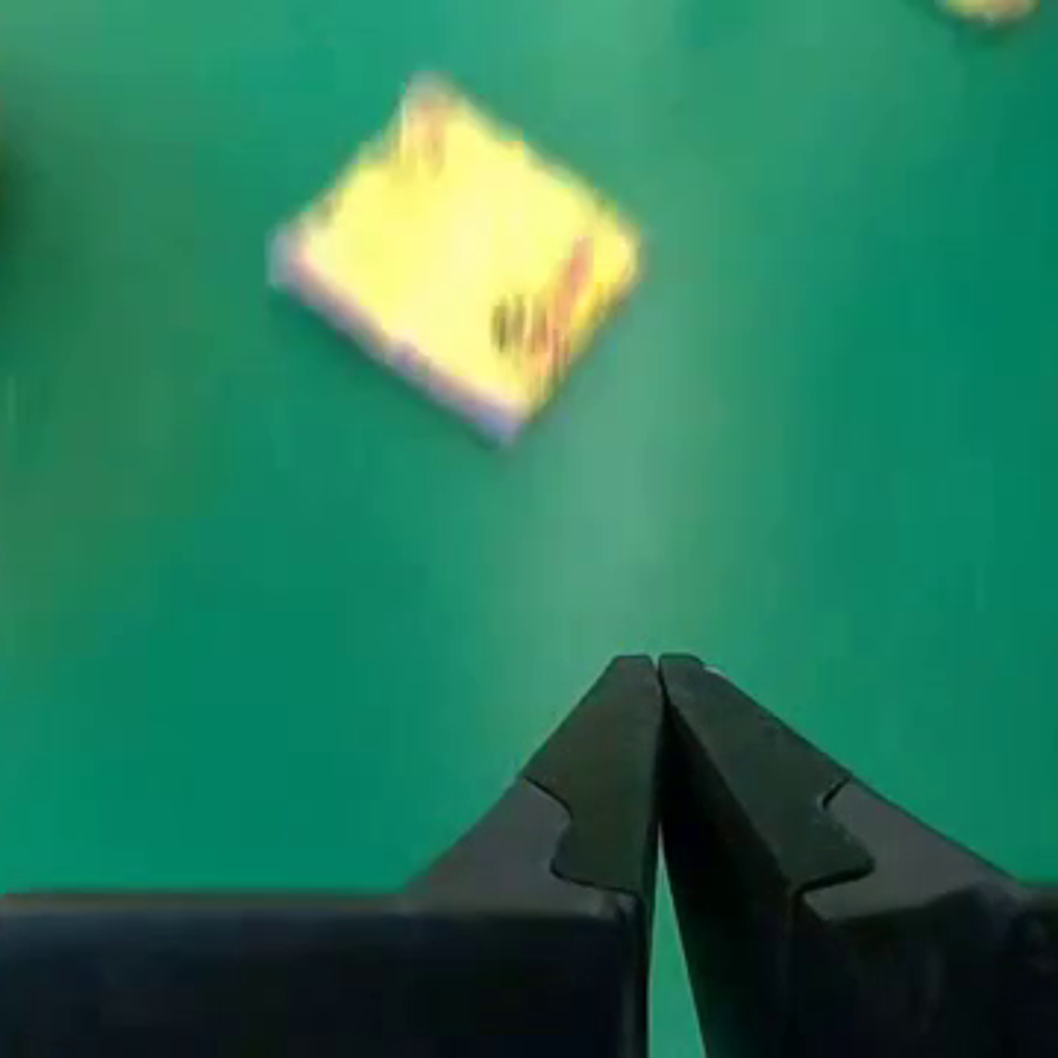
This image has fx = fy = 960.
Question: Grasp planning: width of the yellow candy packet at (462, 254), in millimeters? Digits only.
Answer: 85

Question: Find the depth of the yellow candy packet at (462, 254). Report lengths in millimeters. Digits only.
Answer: 271

